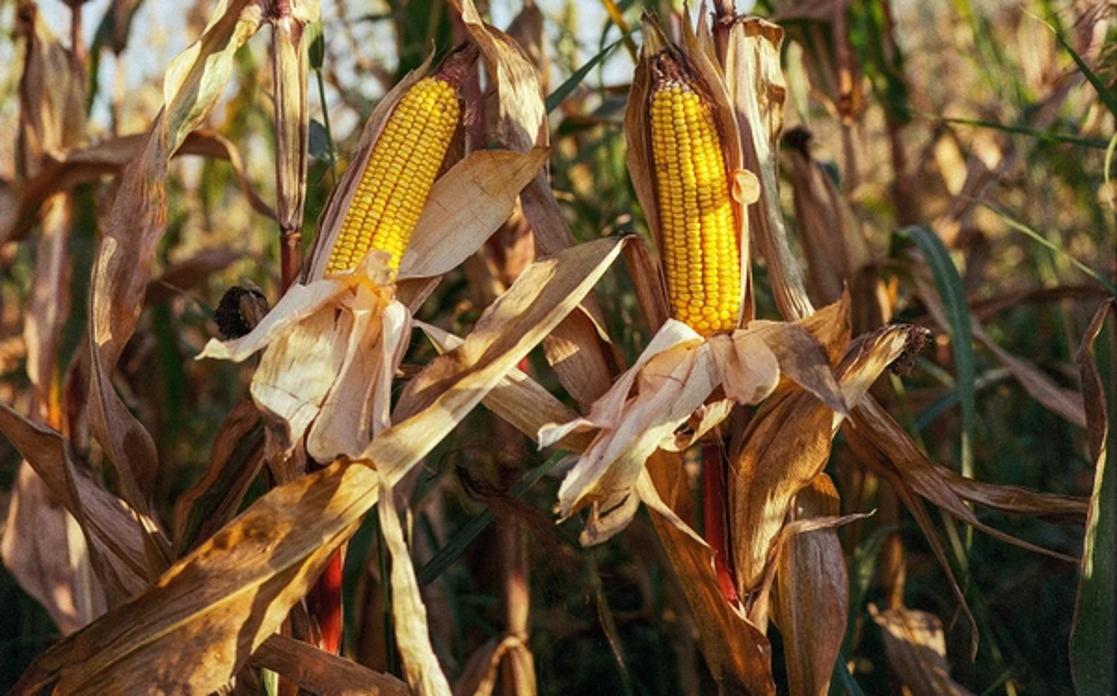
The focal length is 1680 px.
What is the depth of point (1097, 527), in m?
0.98
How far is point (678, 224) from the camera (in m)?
0.96
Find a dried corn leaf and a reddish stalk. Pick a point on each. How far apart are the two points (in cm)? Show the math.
Dried corn leaf: pixel (762, 151), depth ≈ 100.4 cm
Reddish stalk: pixel (717, 518), depth ≈ 97.8 cm
Difference across the image ≈ 21.8 cm
Depth difference = 100.4 - 97.8 = 2.6 cm
Distance = sqrt(difference across the image^2 + depth difference^2) = sqrt(21.8^2 + 2.6^2) = 22.0 cm
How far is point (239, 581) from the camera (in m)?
0.87
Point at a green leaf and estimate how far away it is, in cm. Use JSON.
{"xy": [579, 75], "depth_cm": 107.3}
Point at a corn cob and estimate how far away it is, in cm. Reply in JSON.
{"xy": [695, 201], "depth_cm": 95.6}
